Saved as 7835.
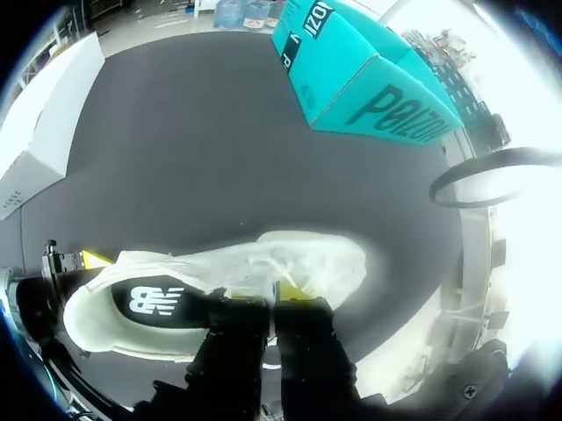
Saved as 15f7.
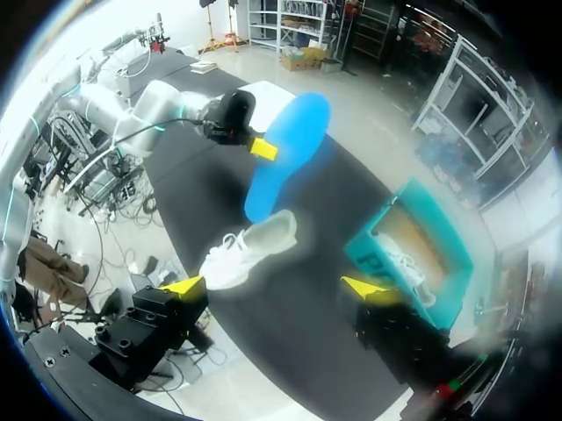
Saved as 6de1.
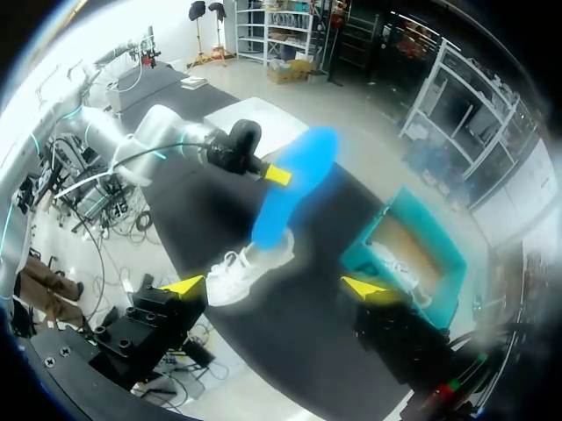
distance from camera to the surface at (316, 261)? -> about 525 millimeters
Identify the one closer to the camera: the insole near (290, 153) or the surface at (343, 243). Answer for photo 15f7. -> the insole near (290, 153)
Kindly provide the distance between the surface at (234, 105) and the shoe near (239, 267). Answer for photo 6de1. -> about 711 millimeters
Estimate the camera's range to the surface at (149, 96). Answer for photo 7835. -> about 190 millimeters
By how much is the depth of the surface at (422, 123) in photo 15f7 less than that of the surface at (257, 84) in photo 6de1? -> 922 millimeters
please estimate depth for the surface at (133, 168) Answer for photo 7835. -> about 175 millimeters
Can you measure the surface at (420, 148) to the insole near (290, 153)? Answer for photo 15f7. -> about 2304 millimeters
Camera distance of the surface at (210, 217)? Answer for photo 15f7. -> about 542 millimeters
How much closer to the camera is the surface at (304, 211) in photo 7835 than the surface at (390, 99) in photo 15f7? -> 2048 millimeters
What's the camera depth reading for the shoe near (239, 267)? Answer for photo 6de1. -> about 376 millimeters
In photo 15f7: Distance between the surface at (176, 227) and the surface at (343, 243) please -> about 513 millimeters
